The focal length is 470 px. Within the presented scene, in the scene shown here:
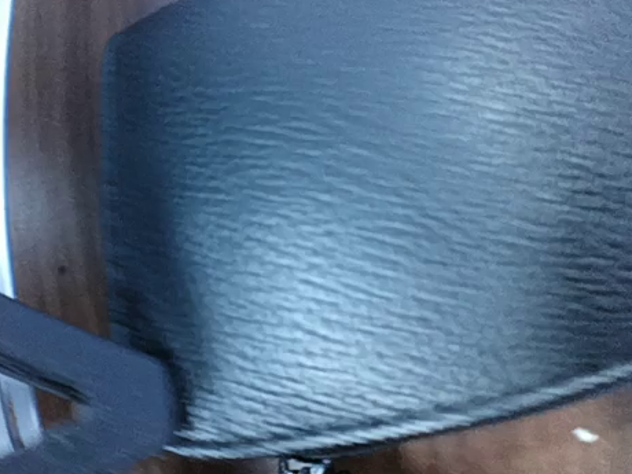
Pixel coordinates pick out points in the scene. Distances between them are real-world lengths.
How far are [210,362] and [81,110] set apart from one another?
101mm

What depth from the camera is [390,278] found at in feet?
0.22

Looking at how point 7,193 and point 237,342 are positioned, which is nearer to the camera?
point 237,342

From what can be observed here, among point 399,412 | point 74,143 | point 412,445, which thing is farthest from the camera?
point 74,143

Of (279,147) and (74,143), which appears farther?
(74,143)

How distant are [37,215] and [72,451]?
0.10 metres

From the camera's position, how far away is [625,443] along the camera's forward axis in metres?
0.08

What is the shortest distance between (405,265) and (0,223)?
0.468ft

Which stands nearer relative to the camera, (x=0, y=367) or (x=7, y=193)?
(x=0, y=367)

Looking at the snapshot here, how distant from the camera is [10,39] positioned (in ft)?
0.49

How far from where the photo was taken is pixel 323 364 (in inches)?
2.65

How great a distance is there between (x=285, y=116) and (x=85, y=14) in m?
0.11

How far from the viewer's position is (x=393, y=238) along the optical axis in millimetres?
69

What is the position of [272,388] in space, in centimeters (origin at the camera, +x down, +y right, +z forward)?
(2.4, -0.7, 7.0)

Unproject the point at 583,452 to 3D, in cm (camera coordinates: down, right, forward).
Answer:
(4.9, 6.1, 8.6)

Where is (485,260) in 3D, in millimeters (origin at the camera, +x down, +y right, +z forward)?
(3, 23, 61)

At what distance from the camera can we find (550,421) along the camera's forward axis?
8.9 centimetres

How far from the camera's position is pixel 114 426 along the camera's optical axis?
0.216 feet

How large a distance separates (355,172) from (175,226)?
31mm

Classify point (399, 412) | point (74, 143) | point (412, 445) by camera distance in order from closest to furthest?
point (399, 412) < point (412, 445) < point (74, 143)

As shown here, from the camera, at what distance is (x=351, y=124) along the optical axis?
2.90 inches

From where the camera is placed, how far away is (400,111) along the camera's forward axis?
0.07 m
